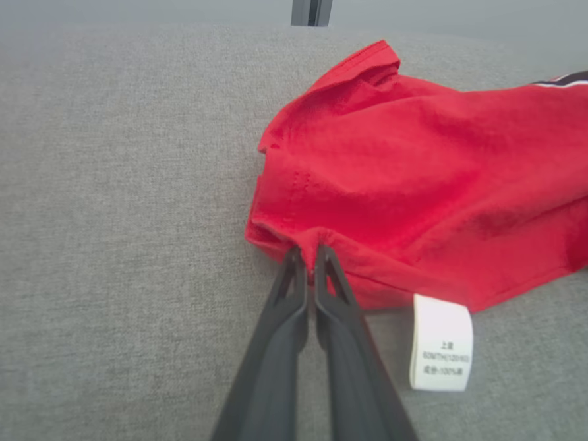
**Question:** Along the viewing direction, how far away is the point at (343, 186)? Use cm.
**Answer:** 13.8

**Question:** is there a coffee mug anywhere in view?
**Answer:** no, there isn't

**Question:** Would you say the garment at pixel (455, 192) or the point at (86, 429) is farther from the camera?
**Answer:** garment at pixel (455, 192)

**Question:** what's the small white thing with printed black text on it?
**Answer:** it's a clothing label.

**Question:** depth from camera for the point at (400, 249)
Use cm.
**Answer:** 13.9

**Question:** How far does the camera sit from the point at (128, 308)? Use cm.
**Answer:** 13.2

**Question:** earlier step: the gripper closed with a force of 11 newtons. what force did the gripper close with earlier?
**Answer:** it closed with a force of 11 newtons.

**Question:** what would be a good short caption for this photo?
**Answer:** gripper reaching for crumpled clothing

